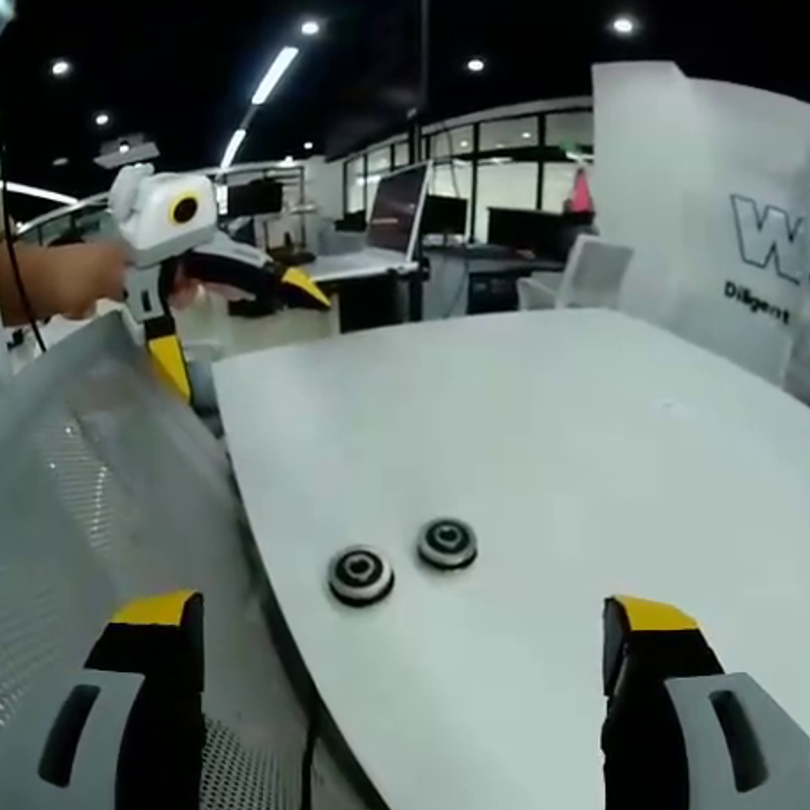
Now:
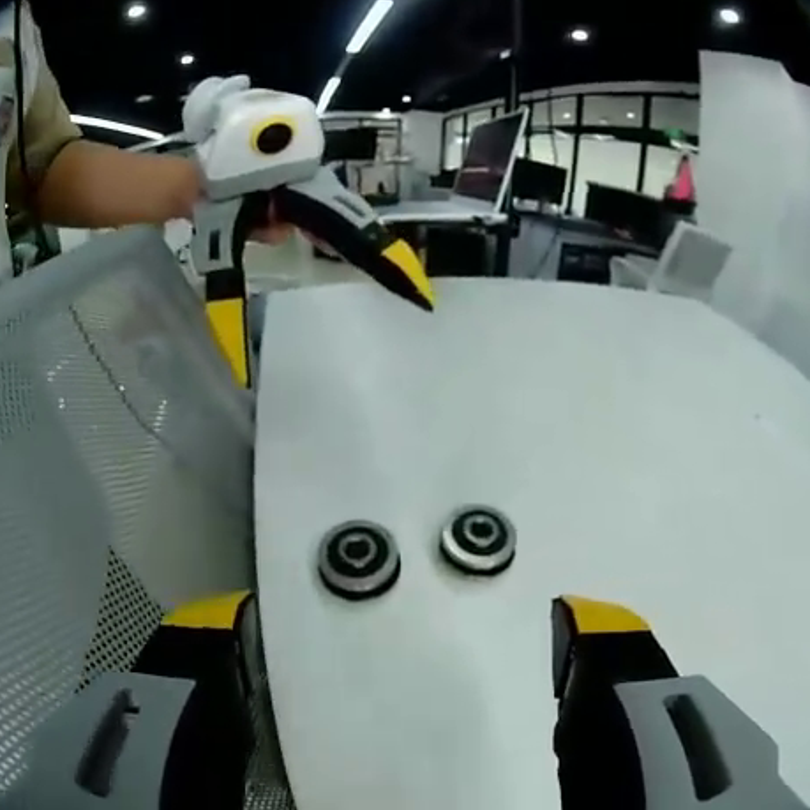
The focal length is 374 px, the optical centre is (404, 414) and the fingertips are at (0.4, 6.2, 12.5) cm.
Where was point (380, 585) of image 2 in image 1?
[381, 591]
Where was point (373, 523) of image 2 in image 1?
[366, 545]
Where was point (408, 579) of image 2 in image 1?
[401, 583]
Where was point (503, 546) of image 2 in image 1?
[467, 545]
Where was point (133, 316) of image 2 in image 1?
[110, 392]
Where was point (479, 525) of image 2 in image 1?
[446, 532]
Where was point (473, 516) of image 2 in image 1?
[440, 526]
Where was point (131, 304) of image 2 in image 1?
[107, 381]
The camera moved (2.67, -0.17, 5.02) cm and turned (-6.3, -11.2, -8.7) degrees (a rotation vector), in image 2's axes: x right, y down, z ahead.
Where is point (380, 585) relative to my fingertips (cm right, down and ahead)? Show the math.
Same point in image 1: (381, 591)
Lens distortion: small
With the camera's turn undone = (381, 591) rotated by (6.3, 11.2, 8.7) degrees = (431, 543)
Disparity in x = 431 − 380 = 51 px
Pixels from centre = 431 − 404 = 27 px
Depth = (focal length × move right − pixels from centre × move ahead) ÷ disparity = (374 × 2.67 − 27 × 5.02) ÷ 51 = (998.58 − 135.54) ÷ 51 = 863.04 ÷ 51 = 16.9 cm
Right of the camera ≈ -1.2 cm
Down from the camera ≈ 8.3 cm
From the fingertips = (right, down, depth) − fingertips = (-1.2, 8.3, 16.9) − (0.4, 6.2, 12.5) = (-1.6, 2.1, 4.4) cm
Between the fingers? no
